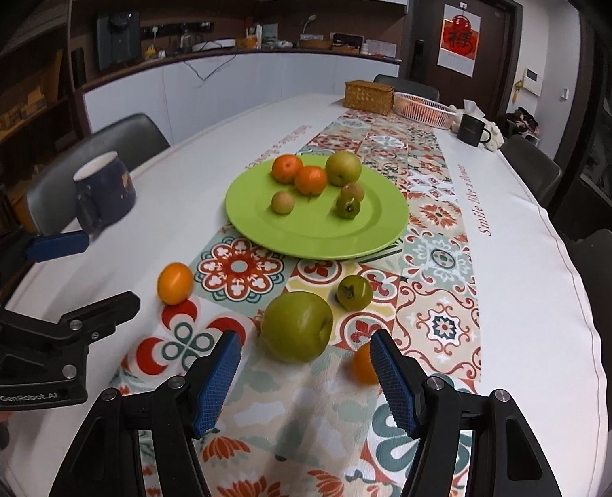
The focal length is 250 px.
depth of the surface at column 280, row 226:
26.7 cm
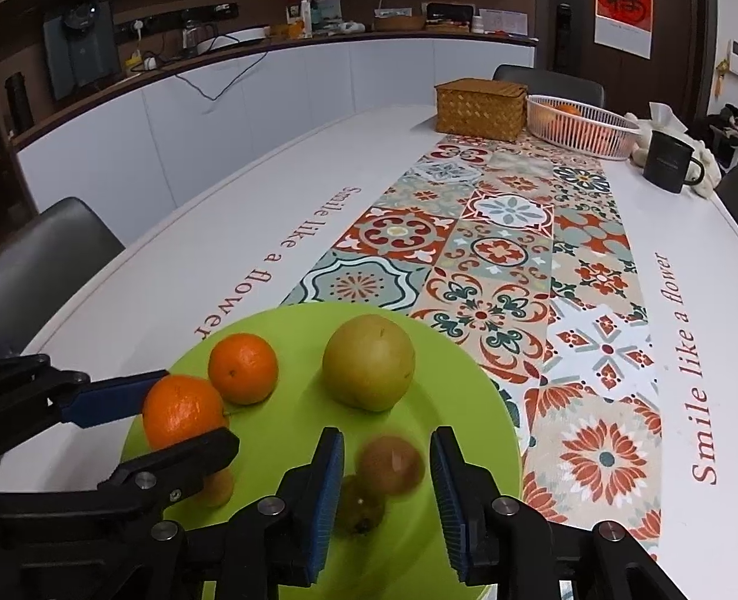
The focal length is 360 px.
depth of the surface at column 361, row 388:
17.3 cm
